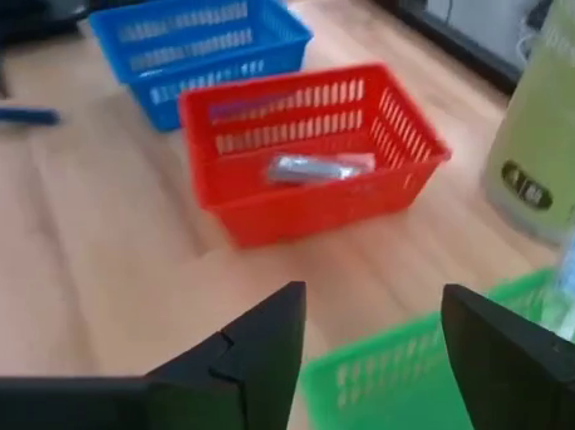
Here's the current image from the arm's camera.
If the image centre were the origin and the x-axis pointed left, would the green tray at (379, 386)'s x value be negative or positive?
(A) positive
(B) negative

B

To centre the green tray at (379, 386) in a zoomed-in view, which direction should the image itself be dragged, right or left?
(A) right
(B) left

B

